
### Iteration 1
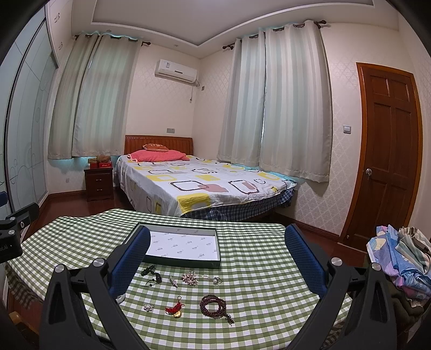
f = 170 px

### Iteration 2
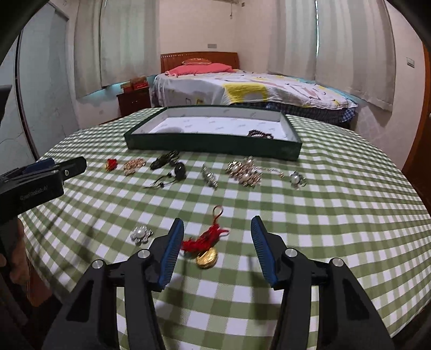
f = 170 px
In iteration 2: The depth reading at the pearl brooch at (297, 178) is 0.20 meters.
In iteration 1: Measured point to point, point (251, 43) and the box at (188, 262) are 2.89 meters apart.

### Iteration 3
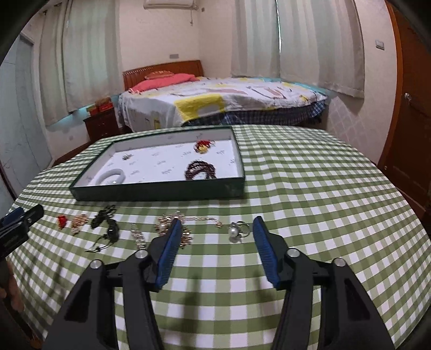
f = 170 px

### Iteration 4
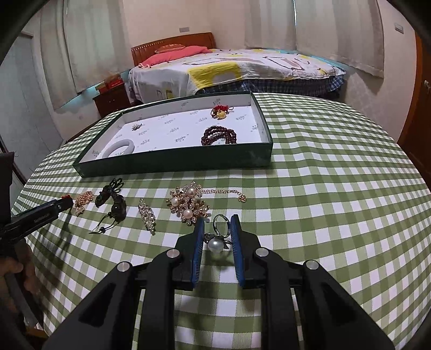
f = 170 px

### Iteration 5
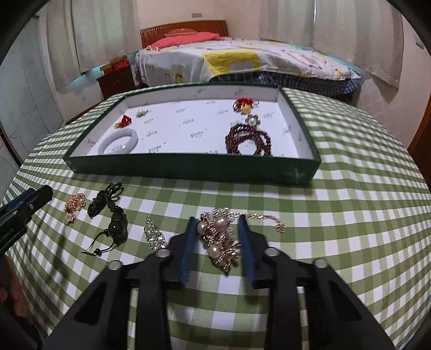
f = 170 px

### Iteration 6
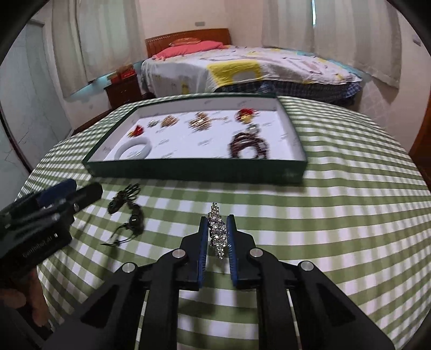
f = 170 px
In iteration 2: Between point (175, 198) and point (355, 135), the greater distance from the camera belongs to point (355, 135).
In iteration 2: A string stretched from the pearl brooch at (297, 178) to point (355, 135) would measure 0.49 meters.
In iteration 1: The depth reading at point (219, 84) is 2.63 meters.
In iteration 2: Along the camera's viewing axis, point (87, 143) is 0.36 meters out.
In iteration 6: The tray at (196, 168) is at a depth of 0.18 meters.
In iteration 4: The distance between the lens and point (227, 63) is 0.52 meters.
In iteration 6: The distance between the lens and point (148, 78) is 1.53 meters.
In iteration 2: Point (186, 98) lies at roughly 0.94 meters from the camera.
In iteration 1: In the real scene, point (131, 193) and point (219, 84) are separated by 2.35 meters, point to point.
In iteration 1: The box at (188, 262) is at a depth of 0.45 meters.
